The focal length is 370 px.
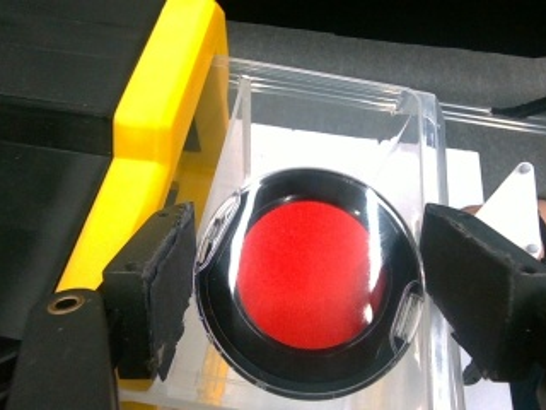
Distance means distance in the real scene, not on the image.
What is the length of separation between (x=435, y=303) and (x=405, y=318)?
0.013 metres

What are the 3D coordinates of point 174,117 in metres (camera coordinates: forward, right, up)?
(0.110, -0.029, 0.026)

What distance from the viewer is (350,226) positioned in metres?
0.088

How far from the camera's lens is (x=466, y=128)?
1.325m

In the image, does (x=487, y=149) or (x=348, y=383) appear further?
(x=487, y=149)

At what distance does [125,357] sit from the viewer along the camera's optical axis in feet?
0.225

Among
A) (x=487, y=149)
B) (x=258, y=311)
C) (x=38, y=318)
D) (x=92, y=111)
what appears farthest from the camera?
(x=487, y=149)

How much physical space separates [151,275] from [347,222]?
45mm

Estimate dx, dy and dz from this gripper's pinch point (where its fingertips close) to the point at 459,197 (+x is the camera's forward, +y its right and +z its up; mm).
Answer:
(344, 222, 17)

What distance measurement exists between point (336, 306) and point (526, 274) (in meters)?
0.037

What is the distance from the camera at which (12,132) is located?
0.354 ft

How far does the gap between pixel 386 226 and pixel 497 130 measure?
1495 millimetres

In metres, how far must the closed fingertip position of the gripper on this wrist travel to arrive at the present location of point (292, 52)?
1.388

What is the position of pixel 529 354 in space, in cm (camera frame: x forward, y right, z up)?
(6.9, 4.9, -2.8)

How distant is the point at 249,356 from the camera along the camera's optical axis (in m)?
0.080

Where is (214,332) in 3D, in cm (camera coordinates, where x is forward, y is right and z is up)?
(8.1, -1.3, -2.8)

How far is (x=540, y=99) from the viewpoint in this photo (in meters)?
1.285

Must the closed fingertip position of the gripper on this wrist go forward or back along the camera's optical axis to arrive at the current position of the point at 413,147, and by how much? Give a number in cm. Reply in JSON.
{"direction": "forward", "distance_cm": 2.3}

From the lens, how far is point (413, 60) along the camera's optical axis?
1404mm

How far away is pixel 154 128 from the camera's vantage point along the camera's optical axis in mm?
104

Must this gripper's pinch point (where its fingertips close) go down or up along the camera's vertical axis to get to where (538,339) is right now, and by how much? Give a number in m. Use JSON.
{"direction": "down", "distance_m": 0.017}

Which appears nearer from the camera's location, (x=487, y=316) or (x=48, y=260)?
(x=487, y=316)

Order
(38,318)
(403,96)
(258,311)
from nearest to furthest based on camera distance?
1. (38,318)
2. (258,311)
3. (403,96)

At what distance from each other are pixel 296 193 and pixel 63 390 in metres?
0.059

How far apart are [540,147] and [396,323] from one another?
1.552 m

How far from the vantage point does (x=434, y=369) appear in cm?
8.7

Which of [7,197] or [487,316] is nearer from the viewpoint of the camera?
[487,316]
